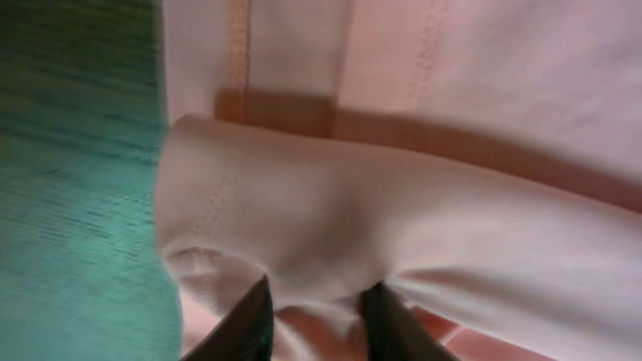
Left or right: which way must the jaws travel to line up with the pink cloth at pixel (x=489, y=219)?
right
